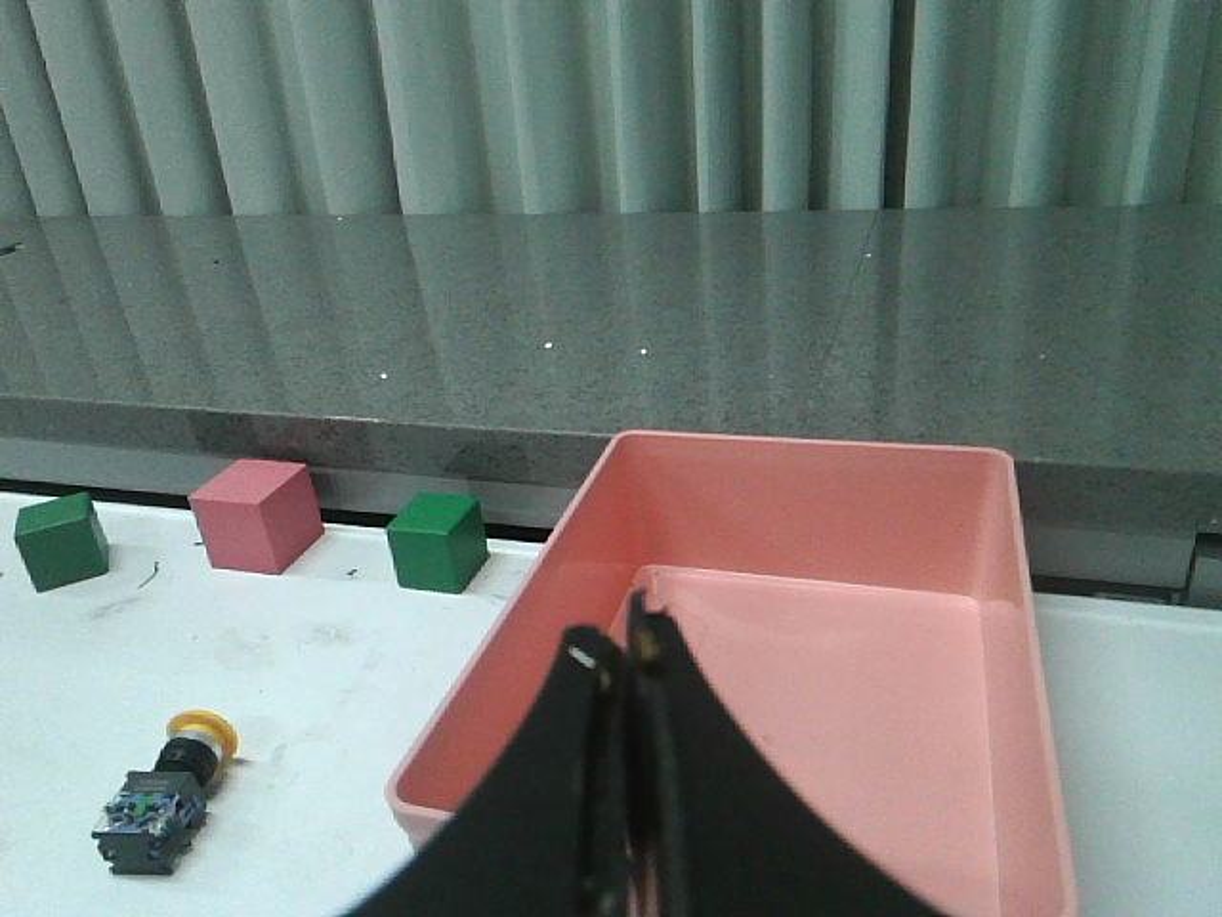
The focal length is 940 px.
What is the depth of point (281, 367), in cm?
80.3
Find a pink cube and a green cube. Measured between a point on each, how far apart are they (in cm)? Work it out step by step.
Pink cube: at (256, 511), depth ≈ 66.2 cm
Green cube: at (440, 545), depth ≈ 62.6 cm
Gap across the image ≈ 13.6 cm
Depth gap = 66.2 − 62.6 = 3.6 cm
Straight-line distance = √(gap across the image² + depth gap²) = √(13.6² + 3.6²) = 14.1 cm
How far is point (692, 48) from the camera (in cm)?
113.1
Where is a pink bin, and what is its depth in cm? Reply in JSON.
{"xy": [842, 581], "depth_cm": 60.7}
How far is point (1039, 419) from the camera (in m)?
0.60
